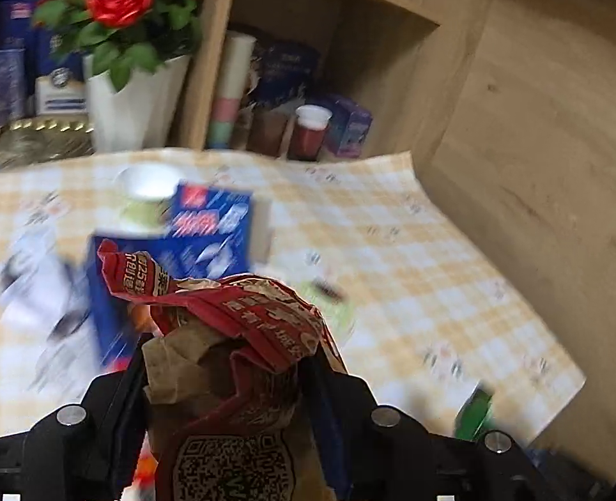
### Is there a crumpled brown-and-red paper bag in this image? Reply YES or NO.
YES

